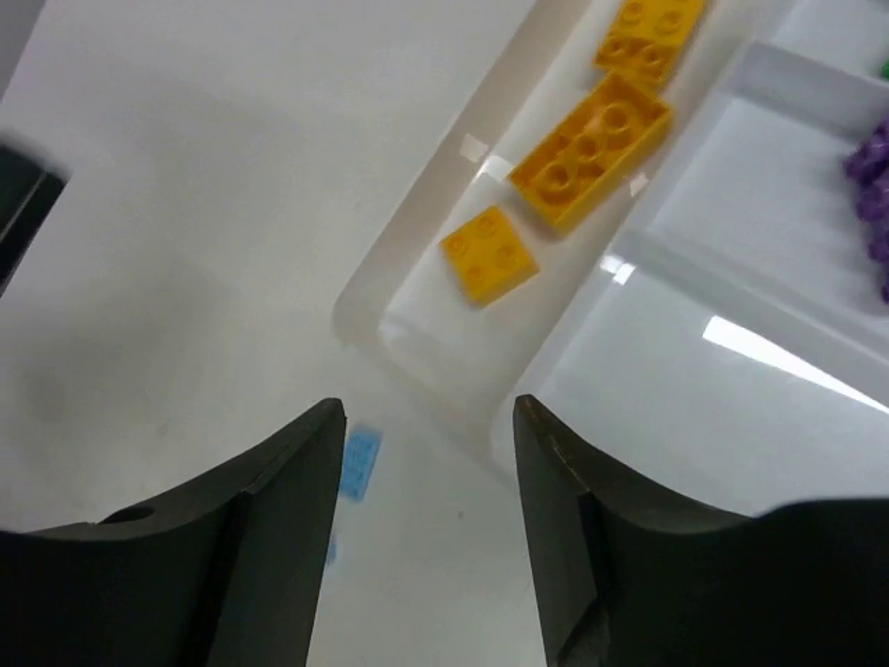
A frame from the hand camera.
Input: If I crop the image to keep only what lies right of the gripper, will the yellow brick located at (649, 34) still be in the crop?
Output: Yes
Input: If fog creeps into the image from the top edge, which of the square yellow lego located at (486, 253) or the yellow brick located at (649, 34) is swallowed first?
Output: The yellow brick
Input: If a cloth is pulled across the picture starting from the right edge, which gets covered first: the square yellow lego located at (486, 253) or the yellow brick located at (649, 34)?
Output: The yellow brick
